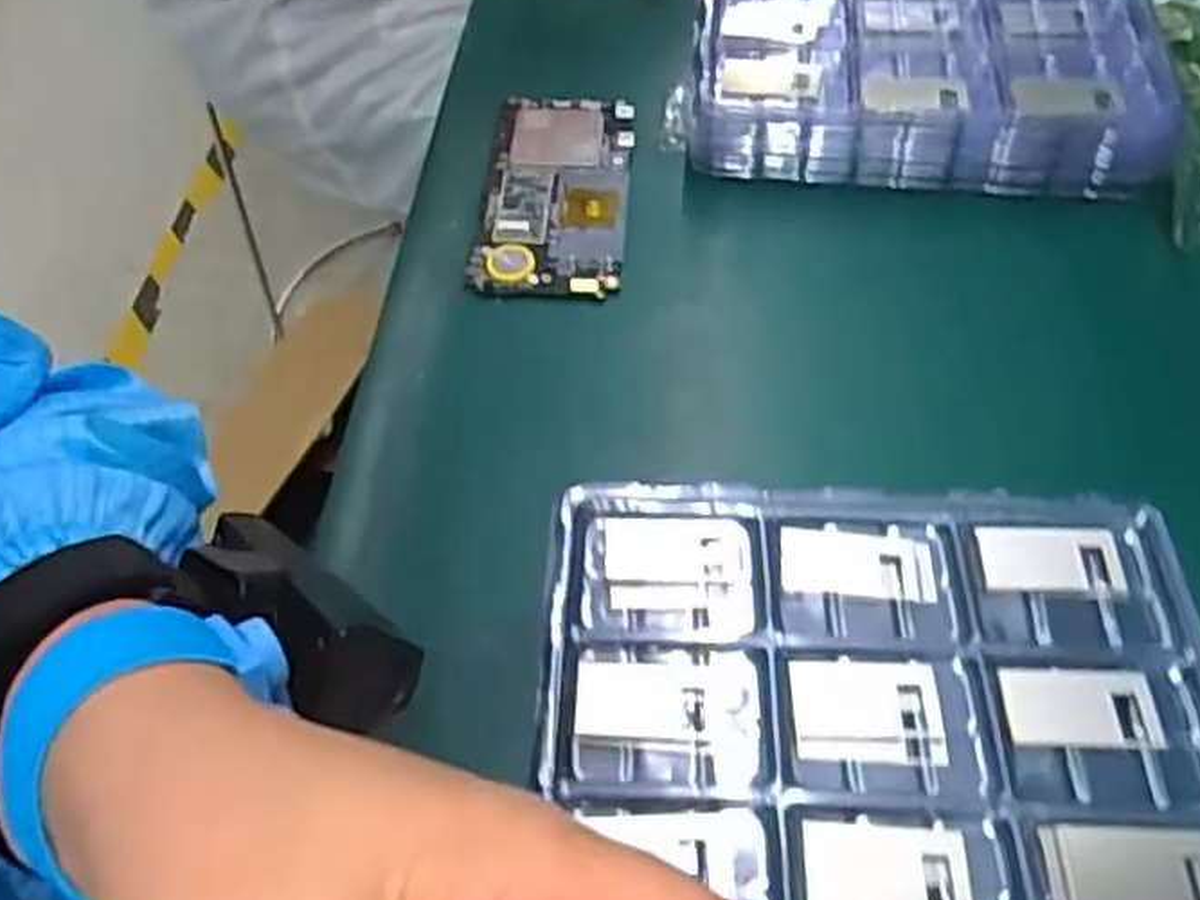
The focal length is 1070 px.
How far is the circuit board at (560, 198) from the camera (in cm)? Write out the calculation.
Endpoints: (549, 99), (549, 296)
Real span ≈ 8.9 cm
Apparent span = 296 − 99 = 197 px
Distance from the camera = focal length × real span / apparent span = 1070 × 8.9 / 197 = 48.3 cm
